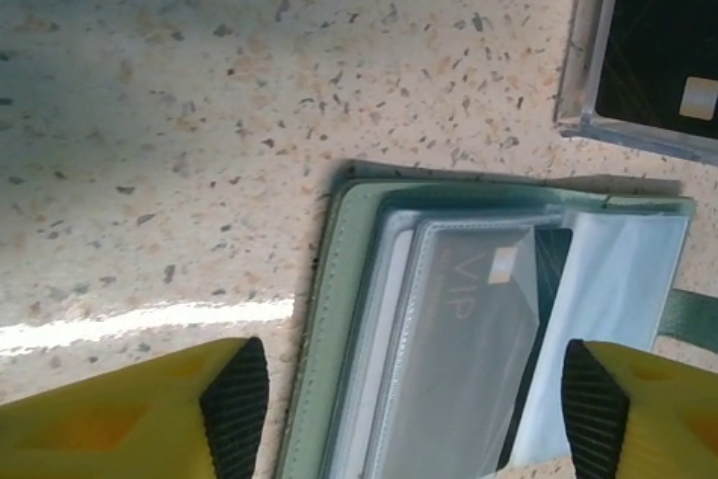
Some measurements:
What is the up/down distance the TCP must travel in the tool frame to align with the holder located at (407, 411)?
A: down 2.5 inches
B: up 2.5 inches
A: down 2.5 inches
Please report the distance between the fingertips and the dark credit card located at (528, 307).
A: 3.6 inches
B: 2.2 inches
A: 3.6 inches
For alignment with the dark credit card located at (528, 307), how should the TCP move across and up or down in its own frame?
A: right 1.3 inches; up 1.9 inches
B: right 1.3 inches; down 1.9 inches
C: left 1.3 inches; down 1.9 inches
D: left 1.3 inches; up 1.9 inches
B: right 1.3 inches; down 1.9 inches
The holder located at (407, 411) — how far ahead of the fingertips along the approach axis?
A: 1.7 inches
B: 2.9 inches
A: 1.7 inches
